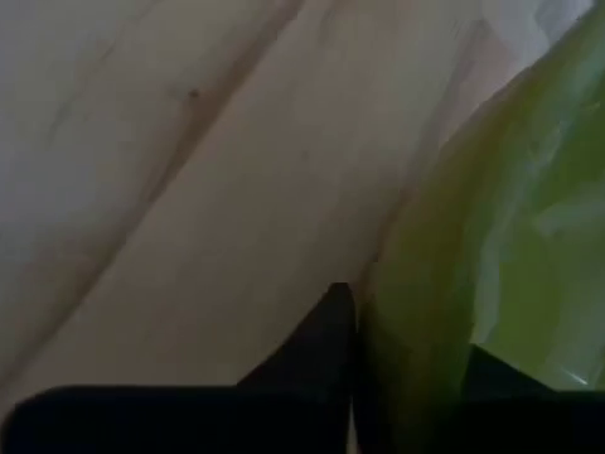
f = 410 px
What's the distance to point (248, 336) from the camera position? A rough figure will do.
approximately 5 in
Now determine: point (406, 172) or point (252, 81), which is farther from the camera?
point (406, 172)
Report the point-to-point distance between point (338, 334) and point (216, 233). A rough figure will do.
approximately 2 in
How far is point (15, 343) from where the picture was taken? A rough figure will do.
approximately 4 in
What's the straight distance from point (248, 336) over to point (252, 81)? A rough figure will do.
approximately 3 in
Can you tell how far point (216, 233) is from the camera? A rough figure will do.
approximately 5 in
